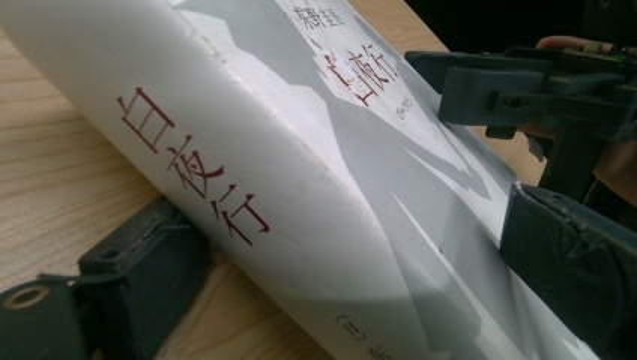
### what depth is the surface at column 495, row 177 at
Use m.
Its depth is about 0.140 m.

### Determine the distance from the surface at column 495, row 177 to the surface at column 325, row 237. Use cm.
I get 11.0 cm.

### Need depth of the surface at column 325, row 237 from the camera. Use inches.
Maybe 2.4 in.

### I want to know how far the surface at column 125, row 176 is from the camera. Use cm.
It's roughly 10.1 cm from the lens.

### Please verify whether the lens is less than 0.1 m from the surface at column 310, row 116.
yes

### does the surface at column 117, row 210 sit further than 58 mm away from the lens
yes

